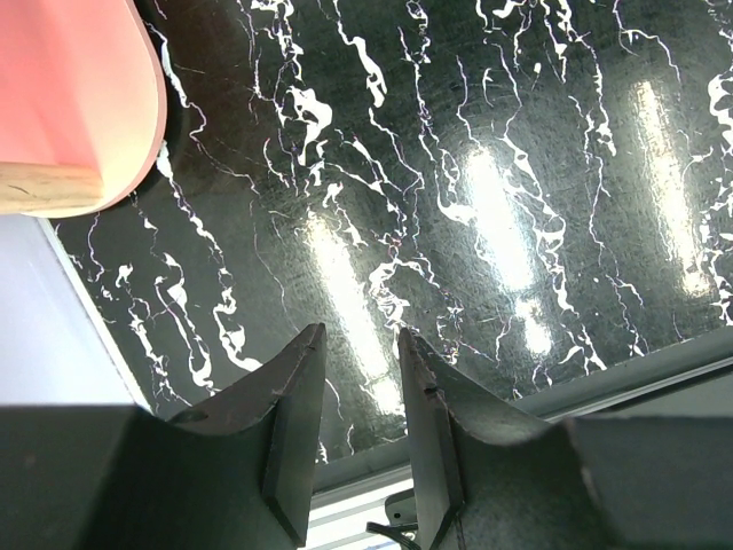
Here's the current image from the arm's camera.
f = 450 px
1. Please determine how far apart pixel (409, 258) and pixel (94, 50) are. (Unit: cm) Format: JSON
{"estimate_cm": 27.4}
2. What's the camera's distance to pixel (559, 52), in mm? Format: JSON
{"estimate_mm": 332}
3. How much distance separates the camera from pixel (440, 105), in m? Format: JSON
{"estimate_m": 0.342}
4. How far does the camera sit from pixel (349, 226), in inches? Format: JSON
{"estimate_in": 14.3}
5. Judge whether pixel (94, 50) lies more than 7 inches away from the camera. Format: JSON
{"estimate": true}
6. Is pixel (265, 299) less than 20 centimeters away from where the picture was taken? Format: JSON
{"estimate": false}
